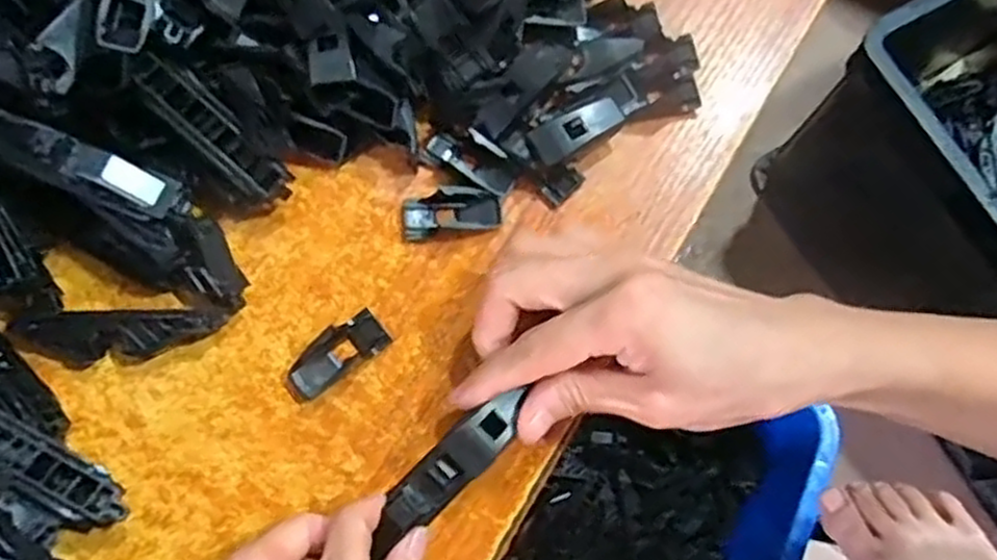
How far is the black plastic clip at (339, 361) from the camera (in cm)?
31.5
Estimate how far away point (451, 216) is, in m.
0.325
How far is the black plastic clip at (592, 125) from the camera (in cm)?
33.5
